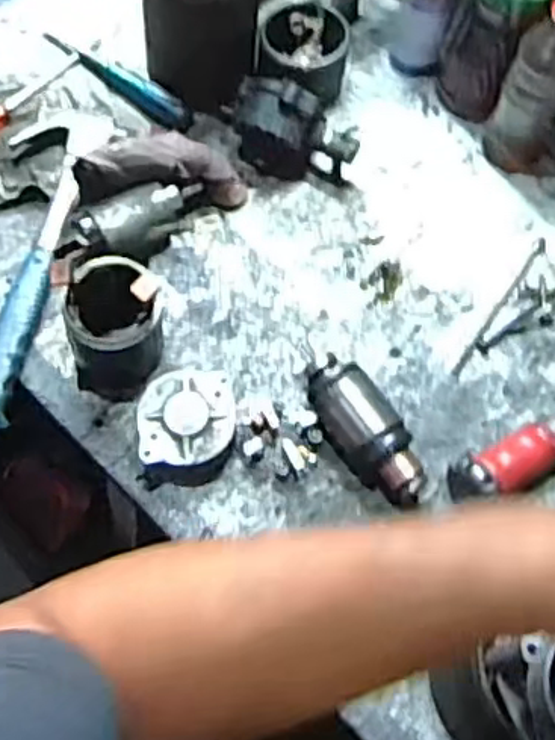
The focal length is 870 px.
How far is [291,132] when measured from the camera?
0.800 m

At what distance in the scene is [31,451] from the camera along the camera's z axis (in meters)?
1.308

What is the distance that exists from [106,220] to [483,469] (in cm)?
37.3

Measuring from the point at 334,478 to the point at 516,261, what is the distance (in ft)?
0.907

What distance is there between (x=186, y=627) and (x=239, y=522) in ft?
1.129

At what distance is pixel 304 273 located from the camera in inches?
31.86

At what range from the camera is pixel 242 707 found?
369mm

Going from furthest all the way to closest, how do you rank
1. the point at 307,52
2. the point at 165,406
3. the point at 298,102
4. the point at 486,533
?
the point at 307,52
the point at 298,102
the point at 165,406
the point at 486,533

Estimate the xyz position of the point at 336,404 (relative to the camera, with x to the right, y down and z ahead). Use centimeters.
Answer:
(4.6, 2.8, 70.9)

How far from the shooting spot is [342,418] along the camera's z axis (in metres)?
0.706

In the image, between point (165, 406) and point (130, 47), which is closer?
point (165, 406)

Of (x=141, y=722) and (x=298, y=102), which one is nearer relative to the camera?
(x=141, y=722)

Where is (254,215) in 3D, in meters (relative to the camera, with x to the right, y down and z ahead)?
(-0.023, -0.146, 0.825)

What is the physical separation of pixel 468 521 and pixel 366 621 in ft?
0.189

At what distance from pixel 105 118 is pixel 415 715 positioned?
588 millimetres

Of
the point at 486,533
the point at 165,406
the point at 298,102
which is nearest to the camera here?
the point at 486,533

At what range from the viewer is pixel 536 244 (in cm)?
83.9

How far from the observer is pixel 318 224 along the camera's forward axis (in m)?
0.830

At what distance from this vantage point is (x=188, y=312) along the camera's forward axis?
0.781 m

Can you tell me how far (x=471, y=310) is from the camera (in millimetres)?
803

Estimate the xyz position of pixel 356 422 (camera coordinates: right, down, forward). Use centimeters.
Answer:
(6.1, 4.2, 70.4)

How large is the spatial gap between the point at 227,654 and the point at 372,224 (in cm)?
54.6

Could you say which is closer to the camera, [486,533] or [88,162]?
[486,533]
